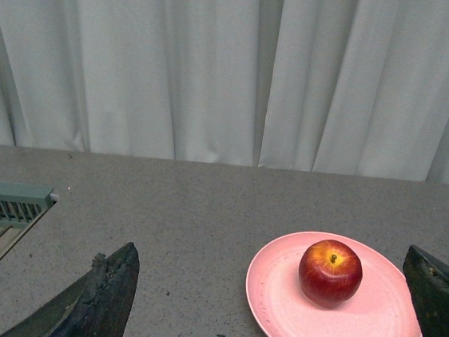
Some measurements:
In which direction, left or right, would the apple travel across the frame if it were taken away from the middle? right
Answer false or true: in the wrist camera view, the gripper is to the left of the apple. true
